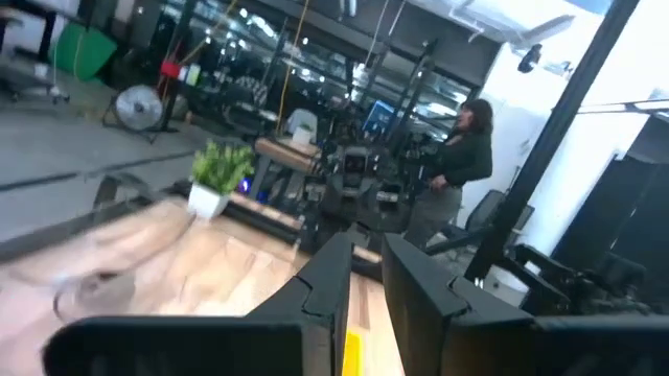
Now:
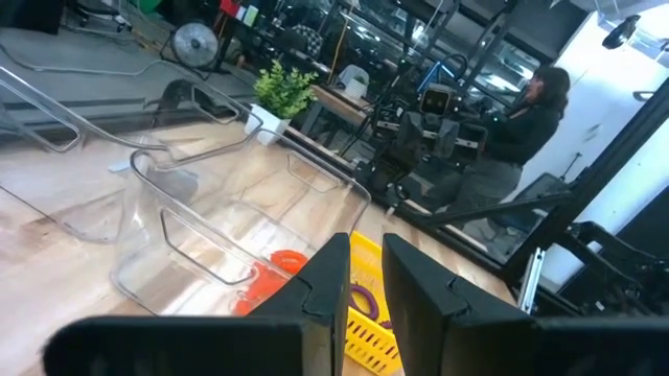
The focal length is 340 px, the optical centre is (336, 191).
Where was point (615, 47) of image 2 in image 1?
[528, 71]
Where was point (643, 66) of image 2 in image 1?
[554, 83]
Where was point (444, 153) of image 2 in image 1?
[368, 208]
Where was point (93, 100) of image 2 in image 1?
[30, 179]
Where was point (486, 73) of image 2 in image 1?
[426, 102]
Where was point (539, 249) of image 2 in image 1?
[478, 278]
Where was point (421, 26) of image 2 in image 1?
[360, 66]
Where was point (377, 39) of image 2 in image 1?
[322, 80]
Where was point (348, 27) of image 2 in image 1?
[292, 73]
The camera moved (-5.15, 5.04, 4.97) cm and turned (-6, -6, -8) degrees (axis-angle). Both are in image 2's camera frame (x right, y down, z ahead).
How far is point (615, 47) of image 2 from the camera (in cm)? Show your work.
In image 1: (528, 71)
Lens distortion: small
Corrected for the turn = (528, 71) rotated by (6, 6, 8) degrees = (607, 53)
Disparity in x = 607 - 615 = -8 px, too small to triangulate
Depth: about 376.3 cm
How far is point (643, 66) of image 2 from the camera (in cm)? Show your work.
In image 1: (554, 83)
Lens distortion: small
Corrected for the turn = (554, 83) rotated by (6, 6, 8) degrees = (635, 70)
Disparity in x = 635 - 643 = -8 px, too small to triangulate
Depth: about 363.4 cm
